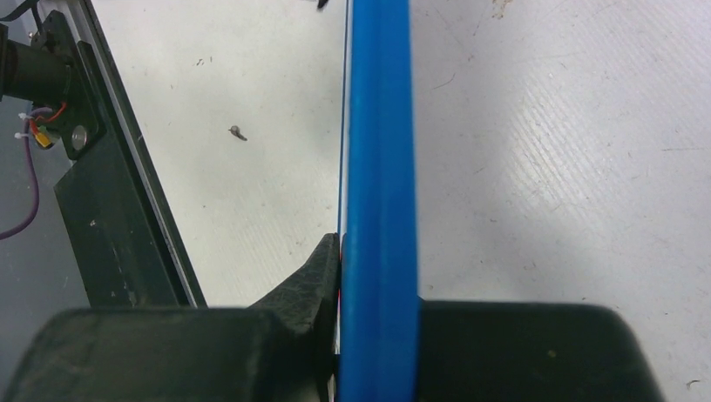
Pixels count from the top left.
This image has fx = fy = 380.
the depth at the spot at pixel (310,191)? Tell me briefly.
That's 32.0 centimetres.
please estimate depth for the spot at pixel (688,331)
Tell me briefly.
I'd say 21.3 centimetres.
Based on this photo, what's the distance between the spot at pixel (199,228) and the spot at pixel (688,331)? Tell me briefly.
The distance is about 38.2 centimetres.
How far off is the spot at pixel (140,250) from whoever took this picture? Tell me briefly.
40.6 centimetres, roughly.
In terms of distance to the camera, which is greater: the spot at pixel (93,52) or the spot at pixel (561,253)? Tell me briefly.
Probably the spot at pixel (93,52).
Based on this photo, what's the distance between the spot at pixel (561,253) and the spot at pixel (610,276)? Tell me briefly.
I get 2.9 centimetres.
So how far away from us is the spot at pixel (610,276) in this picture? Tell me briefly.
22.9 centimetres, roughly.
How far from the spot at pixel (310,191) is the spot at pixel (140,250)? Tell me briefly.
~22.3 centimetres
